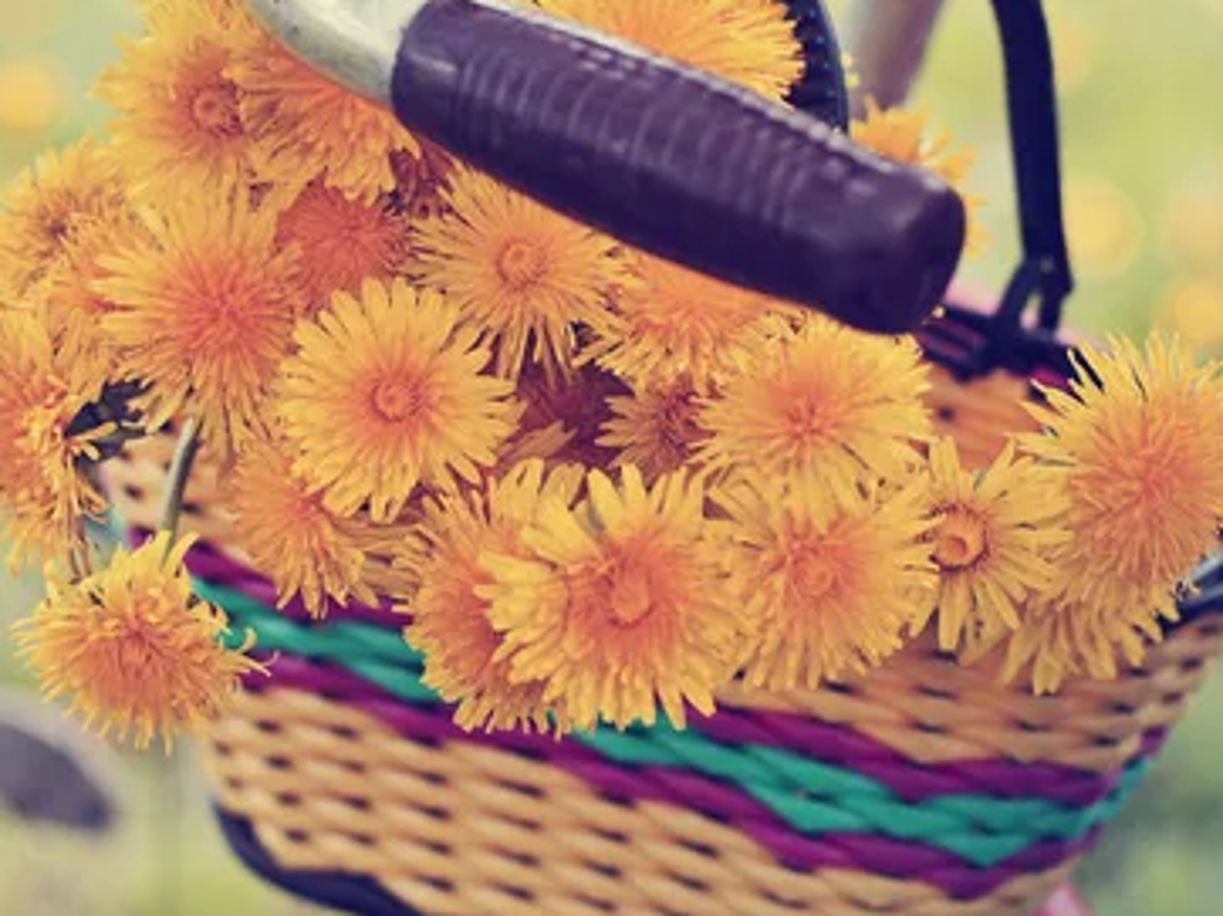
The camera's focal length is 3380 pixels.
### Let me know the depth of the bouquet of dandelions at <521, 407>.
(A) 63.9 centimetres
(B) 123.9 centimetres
A

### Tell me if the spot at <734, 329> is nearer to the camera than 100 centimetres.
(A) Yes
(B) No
A

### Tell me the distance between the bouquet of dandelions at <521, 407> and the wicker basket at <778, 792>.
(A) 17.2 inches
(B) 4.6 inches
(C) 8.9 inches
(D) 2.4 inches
B

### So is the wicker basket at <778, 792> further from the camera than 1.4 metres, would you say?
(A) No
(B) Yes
A

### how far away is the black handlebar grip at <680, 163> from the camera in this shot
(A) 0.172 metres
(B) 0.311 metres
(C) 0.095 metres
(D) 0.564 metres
D

